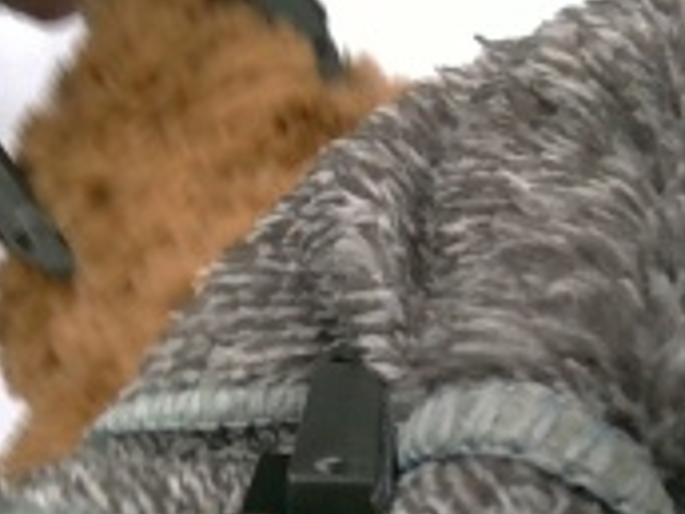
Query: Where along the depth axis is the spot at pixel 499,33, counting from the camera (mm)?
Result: 381 mm
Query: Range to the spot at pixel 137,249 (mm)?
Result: 199 mm
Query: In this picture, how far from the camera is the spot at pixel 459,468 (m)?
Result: 0.073 m
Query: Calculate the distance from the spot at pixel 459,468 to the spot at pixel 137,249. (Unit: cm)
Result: 13.9 cm
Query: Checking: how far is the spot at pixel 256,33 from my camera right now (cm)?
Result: 20.9 cm
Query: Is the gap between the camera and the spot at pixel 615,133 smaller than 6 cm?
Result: no
